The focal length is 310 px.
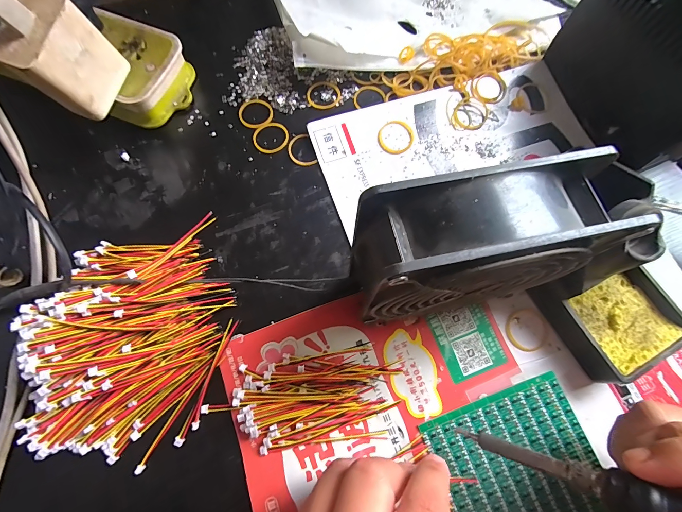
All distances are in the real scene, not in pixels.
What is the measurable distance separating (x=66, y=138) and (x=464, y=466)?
0.395 meters

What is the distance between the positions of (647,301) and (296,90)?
1.072ft

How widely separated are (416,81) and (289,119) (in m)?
0.127

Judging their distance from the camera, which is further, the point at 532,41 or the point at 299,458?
the point at 532,41

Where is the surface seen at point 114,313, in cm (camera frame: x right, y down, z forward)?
(-14.4, 3.7, 19.5)

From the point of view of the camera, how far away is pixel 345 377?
202 millimetres

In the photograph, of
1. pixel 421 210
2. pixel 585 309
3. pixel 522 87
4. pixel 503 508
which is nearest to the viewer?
pixel 421 210

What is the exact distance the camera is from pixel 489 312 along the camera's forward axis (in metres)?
0.230

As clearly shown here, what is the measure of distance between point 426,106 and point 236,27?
0.203 m

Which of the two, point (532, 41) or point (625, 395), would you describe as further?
point (532, 41)

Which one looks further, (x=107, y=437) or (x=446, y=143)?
(x=446, y=143)

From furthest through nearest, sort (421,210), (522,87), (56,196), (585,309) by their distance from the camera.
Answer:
(522,87) → (56,196) → (585,309) → (421,210)

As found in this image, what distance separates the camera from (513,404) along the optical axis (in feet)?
0.678

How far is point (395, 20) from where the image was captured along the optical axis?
30.0 cm

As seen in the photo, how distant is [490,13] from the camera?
1.014 feet

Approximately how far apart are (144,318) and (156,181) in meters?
0.117

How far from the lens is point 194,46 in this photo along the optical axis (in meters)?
0.293

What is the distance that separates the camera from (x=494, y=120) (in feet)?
0.926

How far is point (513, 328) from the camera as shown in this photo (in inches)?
9.07

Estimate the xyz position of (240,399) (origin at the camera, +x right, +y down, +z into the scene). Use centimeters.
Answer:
(-6.5, 9.4, 20.0)

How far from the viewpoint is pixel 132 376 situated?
7.77 inches

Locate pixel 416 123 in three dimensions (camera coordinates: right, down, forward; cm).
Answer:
(6.8, -11.8, 27.4)

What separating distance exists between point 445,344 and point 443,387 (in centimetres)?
2.9
